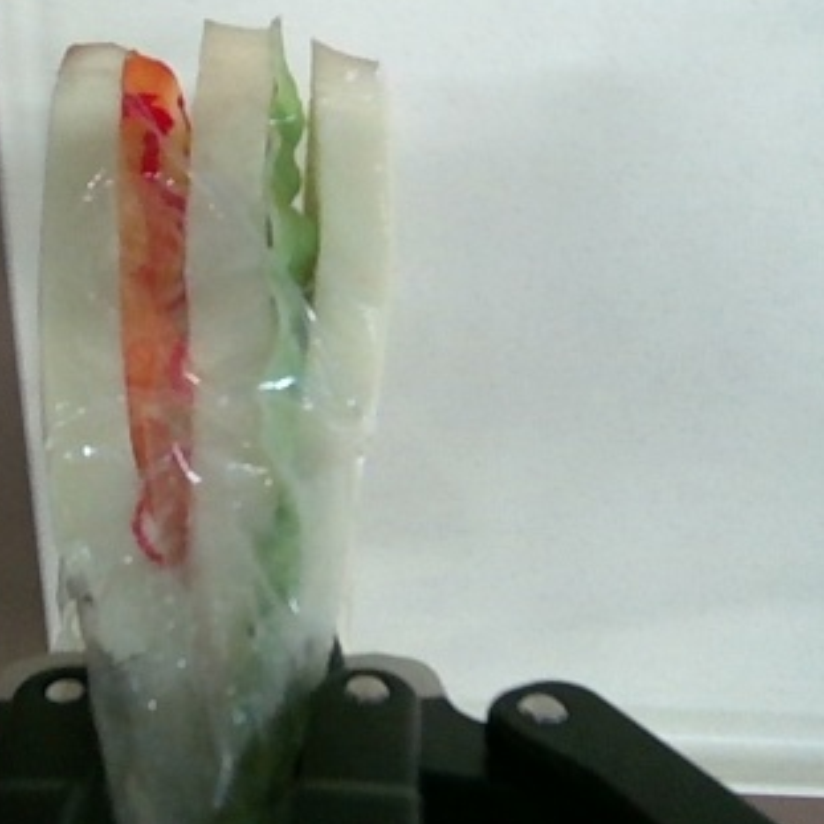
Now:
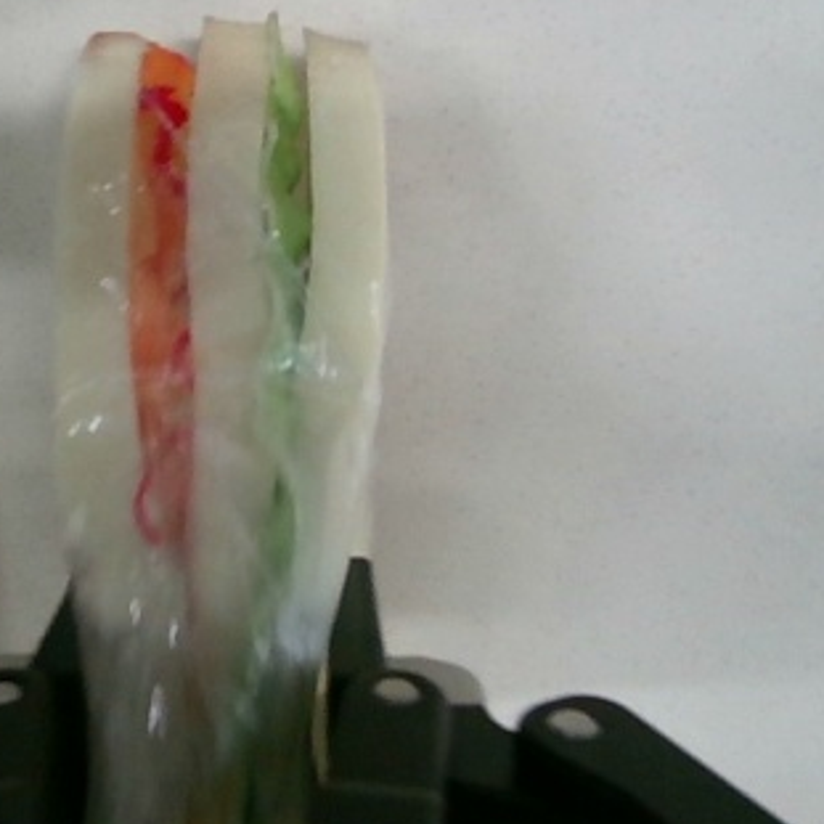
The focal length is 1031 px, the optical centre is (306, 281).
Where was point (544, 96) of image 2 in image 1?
[526, 38]
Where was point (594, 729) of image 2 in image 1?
on the gripper
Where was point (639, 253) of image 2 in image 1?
[602, 161]
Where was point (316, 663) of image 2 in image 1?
moved
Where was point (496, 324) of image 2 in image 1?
[491, 219]
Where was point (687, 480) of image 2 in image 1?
[645, 347]
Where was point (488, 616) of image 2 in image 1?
[487, 460]
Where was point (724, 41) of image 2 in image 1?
out of view
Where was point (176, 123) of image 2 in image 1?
moved
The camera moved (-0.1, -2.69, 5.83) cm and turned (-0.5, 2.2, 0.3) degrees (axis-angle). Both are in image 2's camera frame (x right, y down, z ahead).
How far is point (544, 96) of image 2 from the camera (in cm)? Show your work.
In image 1: (526, 38)
Lens distortion: small
Without the rotation = (526, 38) rotated by (0.5, -2.2, -0.3) degrees = (484, 29)
Parallax in y = 29 - 96 = -67 px
Pixels from centre = 29 - 281 = -252 px
Depth = (focal length * move down - pixels from centre * move ahead) / parallax = (1031 * (-2.69) - (-252) * 5.83) / (-67) = (-2773.39 - (-1469.16)) / (-67) = -1304.23 / (-67) = 19.5 cm
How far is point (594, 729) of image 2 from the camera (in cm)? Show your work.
In image 1: it moves with the camera, so can't triangulate
Estimated depth ≈ 10.7 cm
